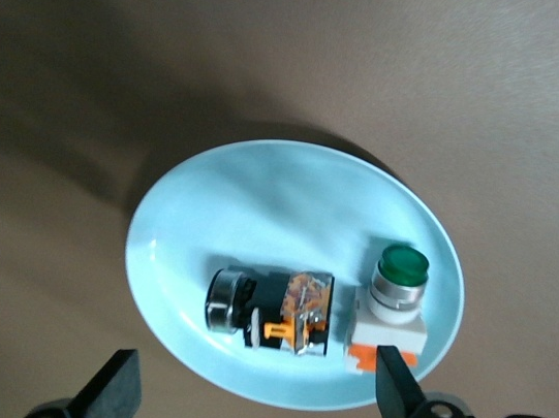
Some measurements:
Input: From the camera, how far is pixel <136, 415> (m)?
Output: About 0.336 metres from the camera.
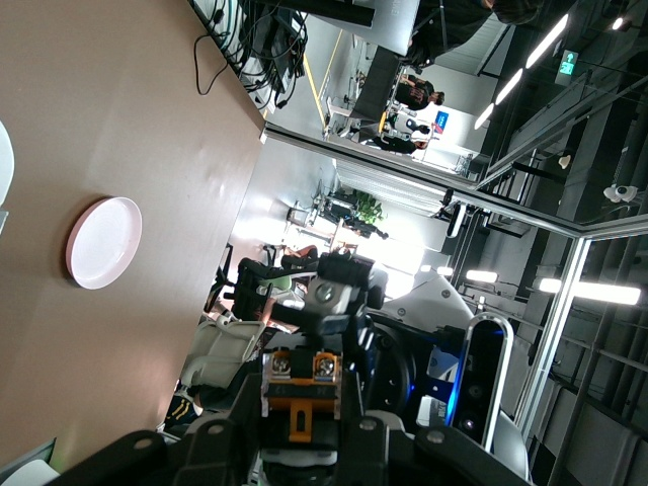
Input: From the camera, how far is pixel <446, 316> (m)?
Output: About 0.313 metres from the camera.
